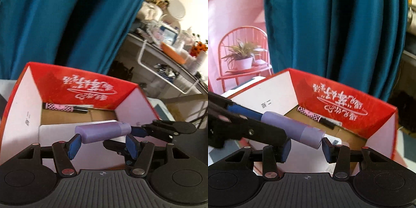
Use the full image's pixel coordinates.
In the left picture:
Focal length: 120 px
Roughly how far is the cluttered shelf at x=169, y=52 from the dark cap at x=81, y=109 in the actual scene?
Answer:
~16.7 inches
Give the depth of the dark cap at x=81, y=109 relative to the camera.
Answer:
~13.0 inches
Tell me if the cluttered shelf at x=169, y=52 is beyond 13 inches from the camera. Return a boolean.
Answer:
true
From the camera, how far is the spot at pixel x=178, y=148?
Answer:
~3.1 inches
What's the length of the vector from the spot at pixel x=178, y=148 to the spot at pixel x=128, y=43?
Answer:
~39.8 inches
Which is closer to the camera if you compare the spot at pixel x=104, y=66 and the spot at pixel x=24, y=141?
Answer:
the spot at pixel x=24, y=141
Is the spot at pixel x=69, y=88 nearer the camera than the spot at pixel x=128, y=43 is? Return a boolean.
Answer:
true
